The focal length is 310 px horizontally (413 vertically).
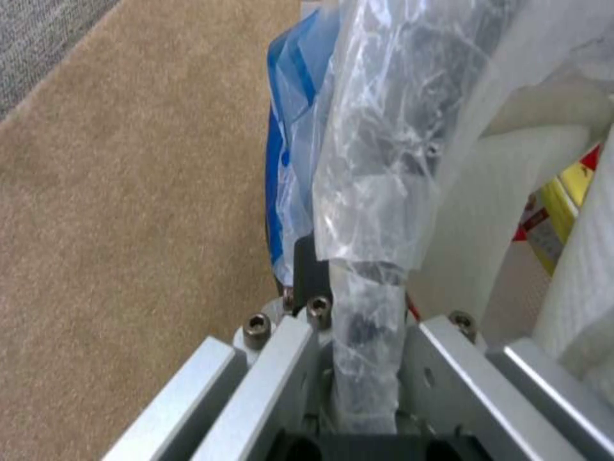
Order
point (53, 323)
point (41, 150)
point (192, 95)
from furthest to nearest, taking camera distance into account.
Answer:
point (192, 95), point (41, 150), point (53, 323)

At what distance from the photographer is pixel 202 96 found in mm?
457

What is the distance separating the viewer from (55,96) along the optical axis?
379mm

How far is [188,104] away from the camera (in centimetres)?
44.5

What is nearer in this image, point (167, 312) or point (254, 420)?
point (254, 420)

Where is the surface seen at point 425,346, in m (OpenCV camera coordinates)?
(0.033, 0.023, 0.085)

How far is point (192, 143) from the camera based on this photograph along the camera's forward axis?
43.3 centimetres

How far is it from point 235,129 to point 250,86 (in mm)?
67

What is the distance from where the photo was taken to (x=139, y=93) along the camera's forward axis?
16.56 inches

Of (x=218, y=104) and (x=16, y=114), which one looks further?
(x=218, y=104)

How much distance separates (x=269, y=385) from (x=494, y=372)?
5.3 centimetres

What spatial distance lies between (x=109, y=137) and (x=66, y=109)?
0.054m

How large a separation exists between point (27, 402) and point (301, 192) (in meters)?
0.335

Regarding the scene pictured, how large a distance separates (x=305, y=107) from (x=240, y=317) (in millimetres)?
294

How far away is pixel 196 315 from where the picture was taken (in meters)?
0.380

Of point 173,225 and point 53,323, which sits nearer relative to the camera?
point 53,323

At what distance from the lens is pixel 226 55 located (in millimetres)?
492

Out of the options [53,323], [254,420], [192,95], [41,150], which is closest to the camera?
[254,420]

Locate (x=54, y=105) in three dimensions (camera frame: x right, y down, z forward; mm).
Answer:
(-306, -117, 376)

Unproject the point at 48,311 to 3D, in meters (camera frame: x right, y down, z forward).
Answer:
(-0.269, 0.061, 0.323)

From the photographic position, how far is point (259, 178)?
1.509 feet

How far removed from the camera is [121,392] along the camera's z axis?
33.0cm

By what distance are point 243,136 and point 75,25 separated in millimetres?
244
